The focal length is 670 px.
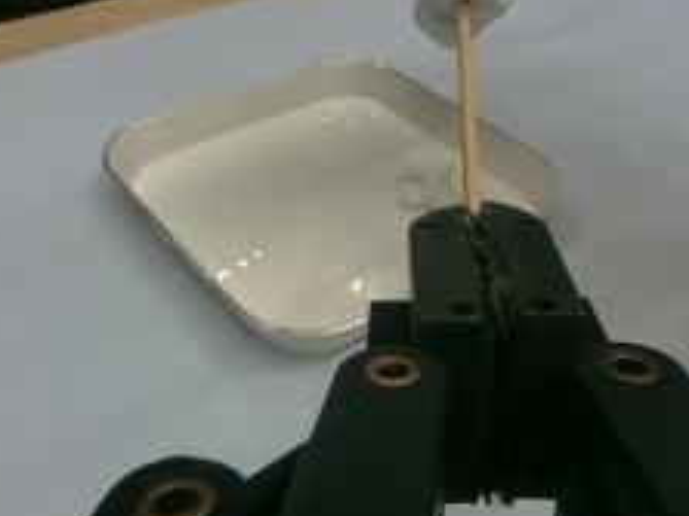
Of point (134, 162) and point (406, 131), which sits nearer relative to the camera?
point (134, 162)

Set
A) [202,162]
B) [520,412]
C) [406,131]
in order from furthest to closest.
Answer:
[406,131] > [202,162] > [520,412]

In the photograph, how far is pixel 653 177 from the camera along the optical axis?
308mm

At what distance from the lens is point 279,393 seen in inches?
8.58

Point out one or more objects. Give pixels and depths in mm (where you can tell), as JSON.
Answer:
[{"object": "shallow cream rectangular tray", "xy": [217, 149], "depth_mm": 315}, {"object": "thin wooden skewer", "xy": [468, 134]}]

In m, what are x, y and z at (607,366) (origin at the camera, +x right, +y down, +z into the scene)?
(0.027, 0.011, 0.068)

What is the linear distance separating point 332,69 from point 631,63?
19.2 centimetres

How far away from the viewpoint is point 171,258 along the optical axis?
0.868 ft

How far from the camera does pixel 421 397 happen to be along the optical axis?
0.214 feet

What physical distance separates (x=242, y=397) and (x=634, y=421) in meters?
0.17

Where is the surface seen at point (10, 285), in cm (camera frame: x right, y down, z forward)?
(-11.9, 1.0, 25.3)

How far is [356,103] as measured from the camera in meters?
0.35

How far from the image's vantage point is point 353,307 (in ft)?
0.80

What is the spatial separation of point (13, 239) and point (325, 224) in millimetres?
120

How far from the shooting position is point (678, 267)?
0.863 ft

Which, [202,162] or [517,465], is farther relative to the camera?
[202,162]

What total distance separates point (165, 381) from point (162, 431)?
0.02 m

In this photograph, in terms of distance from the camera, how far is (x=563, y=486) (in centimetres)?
7.6
